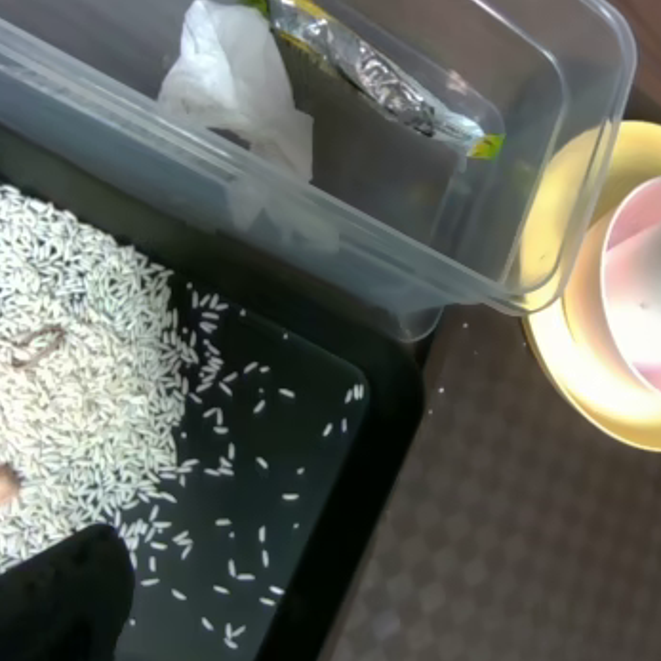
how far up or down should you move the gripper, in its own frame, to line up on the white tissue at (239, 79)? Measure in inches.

up by 2.2 inches

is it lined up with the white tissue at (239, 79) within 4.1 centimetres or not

no

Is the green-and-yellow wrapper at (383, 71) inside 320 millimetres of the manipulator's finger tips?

yes

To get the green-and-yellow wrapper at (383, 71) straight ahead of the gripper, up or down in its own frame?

up

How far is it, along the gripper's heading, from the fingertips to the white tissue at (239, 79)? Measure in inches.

8.0 inches

